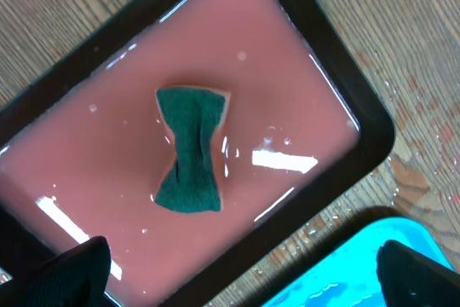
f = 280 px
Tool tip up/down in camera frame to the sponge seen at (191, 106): up
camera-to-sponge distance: 18.6 centimetres
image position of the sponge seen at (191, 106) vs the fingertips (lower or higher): higher
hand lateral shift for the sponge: left by 3.5 centimetres
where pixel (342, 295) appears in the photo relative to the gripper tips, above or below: below
